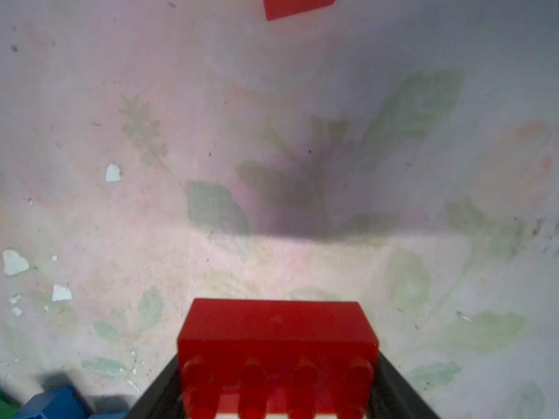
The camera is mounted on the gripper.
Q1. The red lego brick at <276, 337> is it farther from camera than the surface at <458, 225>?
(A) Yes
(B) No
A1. (B) No

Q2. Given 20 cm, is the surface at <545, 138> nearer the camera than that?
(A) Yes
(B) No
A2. (A) Yes

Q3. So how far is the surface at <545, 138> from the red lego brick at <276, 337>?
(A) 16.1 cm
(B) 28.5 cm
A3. (A) 16.1 cm

